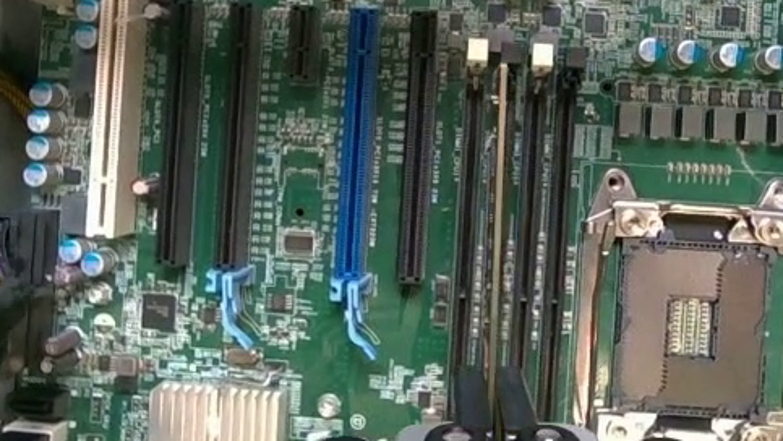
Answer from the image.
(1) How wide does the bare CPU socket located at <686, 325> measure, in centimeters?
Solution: about 4.8 cm
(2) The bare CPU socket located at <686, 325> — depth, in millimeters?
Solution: about 216 mm
